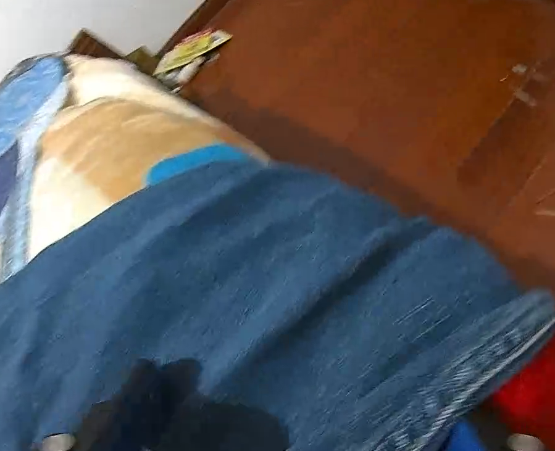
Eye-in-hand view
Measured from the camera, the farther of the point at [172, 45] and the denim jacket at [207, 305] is the point at [172, 45].
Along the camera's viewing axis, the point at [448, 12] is 77 cm out.
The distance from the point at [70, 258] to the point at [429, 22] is 95 cm.
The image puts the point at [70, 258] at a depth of 14 cm.
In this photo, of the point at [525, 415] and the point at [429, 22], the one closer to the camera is the point at [525, 415].
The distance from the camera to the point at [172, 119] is 24 cm.
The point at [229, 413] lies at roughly 9 cm from the camera.
